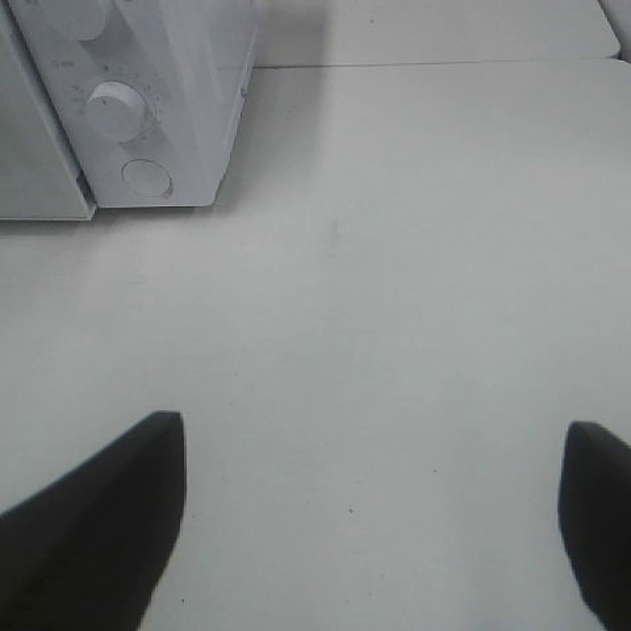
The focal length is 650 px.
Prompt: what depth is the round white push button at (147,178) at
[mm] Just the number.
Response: 506

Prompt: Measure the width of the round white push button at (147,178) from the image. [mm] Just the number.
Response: 35

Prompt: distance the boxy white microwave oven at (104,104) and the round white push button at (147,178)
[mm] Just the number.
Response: 75

